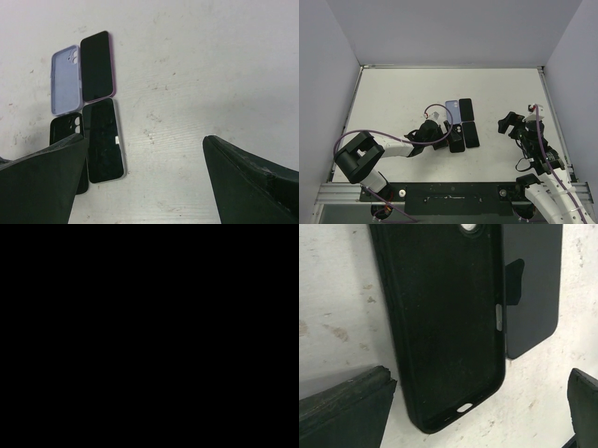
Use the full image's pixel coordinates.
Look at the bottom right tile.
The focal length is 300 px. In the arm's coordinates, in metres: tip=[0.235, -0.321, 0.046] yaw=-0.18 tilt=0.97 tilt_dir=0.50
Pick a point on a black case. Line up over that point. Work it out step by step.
Black case: at (445, 295)
Going straight down, the gripper lands at: (436, 357)
Error right in the image ≈ 0.007 m
Error up in the image ≈ 0.034 m
Image right, in the arm's axes = (cos(yaw), sin(yaw)) = (cos(-0.18), sin(-0.18)) = (0.984, -0.179)
Image up, in the arm's axes = (-sin(yaw), cos(yaw)) = (0.179, 0.984)
Move = error right × image right + error up × image up = 0.007 × (0.984, -0.179) + 0.034 × (0.179, 0.984) = (0.013, 0.032) m
New position = tip + move = (0.235, -0.321) + (0.013, 0.032) = (0.248, -0.289) m
Distance to move = √(0.013² + 0.032²) = 0.035 m
Lined up before moving (within 0.02 m)? 0.035 ≥ 0.02, so no
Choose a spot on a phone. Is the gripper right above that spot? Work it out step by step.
Phone: at (533, 261)
Going straight down, the gripper lands at: (436, 357)
Error right in the image ≈ 0.088 m
Error up in the image ≈ 0.048 m
Image right, in the arm's axes = (cos(yaw), sin(yaw)) = (cos(-0.18), sin(-0.18)) = (0.984, -0.179)
Image up, in the arm's axes = (-sin(yaw), cos(yaw)) = (0.179, 0.984)
Move = error right × image right + error up × image up = 0.088 × (0.984, -0.179) + 0.048 × (0.179, 0.984) = (0.095, 0.031) m
New position = tip + move = (0.235, -0.321) + (0.095, 0.031) = (0.330, -0.290) m
Distance to move = √(0.095² + 0.031²) = 0.100 m
Lined up (within 0.02 m)? 0.100 ≥ 0.02, so no
